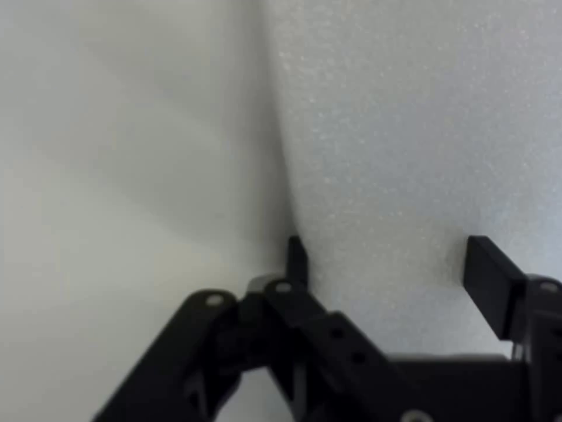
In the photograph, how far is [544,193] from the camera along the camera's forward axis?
18.1 cm

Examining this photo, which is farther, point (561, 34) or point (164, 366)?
point (561, 34)

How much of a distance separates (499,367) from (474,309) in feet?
0.321

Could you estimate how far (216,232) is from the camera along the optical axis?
0.169m

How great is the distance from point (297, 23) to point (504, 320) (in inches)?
4.65

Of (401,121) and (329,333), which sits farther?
(401,121)

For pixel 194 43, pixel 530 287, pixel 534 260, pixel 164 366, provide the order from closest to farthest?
pixel 164 366 < pixel 530 287 < pixel 194 43 < pixel 534 260

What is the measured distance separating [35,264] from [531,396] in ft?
0.509

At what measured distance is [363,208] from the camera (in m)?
0.163

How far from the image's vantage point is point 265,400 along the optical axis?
191 millimetres

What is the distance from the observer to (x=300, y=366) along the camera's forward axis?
101mm

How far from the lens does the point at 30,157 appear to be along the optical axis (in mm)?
149

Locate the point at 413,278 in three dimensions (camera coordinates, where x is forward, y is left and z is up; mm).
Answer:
(174, -55, -28)

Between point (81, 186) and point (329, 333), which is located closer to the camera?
point (329, 333)

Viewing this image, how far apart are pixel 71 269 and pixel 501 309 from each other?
5.81 inches

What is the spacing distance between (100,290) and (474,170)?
151mm

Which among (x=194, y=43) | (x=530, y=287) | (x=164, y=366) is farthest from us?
(x=194, y=43)

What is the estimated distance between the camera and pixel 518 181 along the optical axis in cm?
17.4

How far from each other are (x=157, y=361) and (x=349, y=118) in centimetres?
10.4

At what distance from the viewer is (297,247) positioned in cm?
15.2

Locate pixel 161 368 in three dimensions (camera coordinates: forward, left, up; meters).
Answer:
(0.091, 0.025, -0.033)

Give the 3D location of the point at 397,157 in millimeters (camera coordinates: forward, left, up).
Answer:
(160, -44, 20)

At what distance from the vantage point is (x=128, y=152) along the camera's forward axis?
155 mm
